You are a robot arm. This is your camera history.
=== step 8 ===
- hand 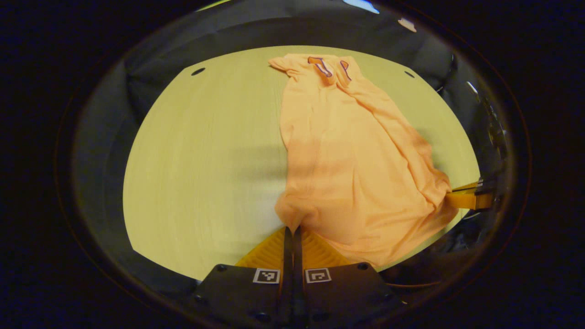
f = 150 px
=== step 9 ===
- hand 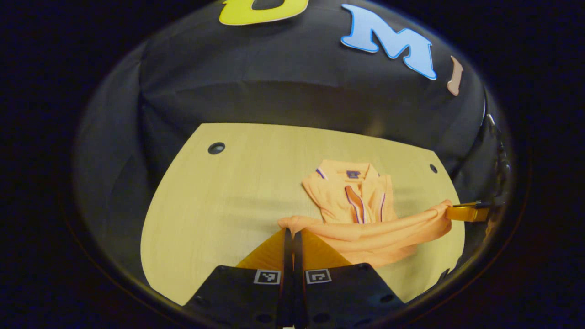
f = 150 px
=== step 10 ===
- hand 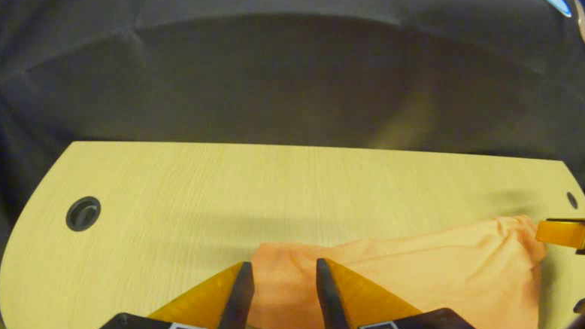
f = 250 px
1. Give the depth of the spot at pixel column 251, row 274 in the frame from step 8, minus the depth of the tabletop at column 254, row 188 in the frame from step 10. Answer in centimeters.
-21.9 cm
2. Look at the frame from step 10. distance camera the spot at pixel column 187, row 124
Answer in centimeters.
About 34.6 cm
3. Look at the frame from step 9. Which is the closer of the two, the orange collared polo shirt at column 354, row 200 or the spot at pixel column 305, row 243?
The spot at pixel column 305, row 243
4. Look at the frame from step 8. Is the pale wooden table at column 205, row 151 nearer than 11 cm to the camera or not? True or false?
False
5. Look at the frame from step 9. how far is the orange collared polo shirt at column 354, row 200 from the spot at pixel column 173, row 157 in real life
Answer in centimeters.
About 102.4 cm
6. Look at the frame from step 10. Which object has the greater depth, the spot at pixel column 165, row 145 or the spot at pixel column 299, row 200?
The spot at pixel column 165, row 145
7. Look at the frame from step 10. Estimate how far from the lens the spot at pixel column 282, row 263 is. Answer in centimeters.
About 20.6 cm
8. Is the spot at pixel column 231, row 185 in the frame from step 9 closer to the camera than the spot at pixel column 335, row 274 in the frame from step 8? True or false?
False
